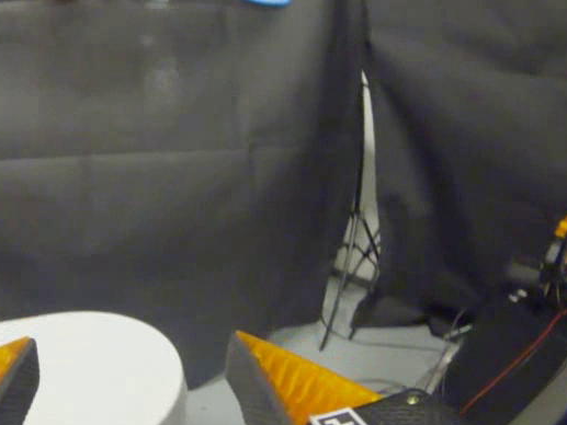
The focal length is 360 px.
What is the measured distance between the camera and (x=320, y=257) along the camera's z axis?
3.166 feet

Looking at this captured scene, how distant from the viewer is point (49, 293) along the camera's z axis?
0.533m

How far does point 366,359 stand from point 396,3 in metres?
1.151

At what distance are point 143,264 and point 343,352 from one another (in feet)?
2.211

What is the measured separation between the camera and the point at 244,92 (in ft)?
2.256

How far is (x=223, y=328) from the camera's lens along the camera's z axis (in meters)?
0.771

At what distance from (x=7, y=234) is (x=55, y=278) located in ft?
0.423

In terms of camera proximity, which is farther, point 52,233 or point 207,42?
point 207,42

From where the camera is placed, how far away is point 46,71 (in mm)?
460

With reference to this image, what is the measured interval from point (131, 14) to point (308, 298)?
2.905 ft

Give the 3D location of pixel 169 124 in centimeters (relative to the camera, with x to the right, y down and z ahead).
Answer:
(-19.6, -18.3, 60.3)

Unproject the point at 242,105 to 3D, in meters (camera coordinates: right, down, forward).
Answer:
(-0.069, -0.241, 0.688)

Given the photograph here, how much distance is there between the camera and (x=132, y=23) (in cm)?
53.1

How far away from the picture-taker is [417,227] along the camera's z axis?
109.8 cm

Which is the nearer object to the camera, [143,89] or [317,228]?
[143,89]

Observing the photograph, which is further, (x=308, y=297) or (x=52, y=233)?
(x=308, y=297)

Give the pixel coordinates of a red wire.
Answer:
[516,363]

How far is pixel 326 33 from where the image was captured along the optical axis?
0.791m
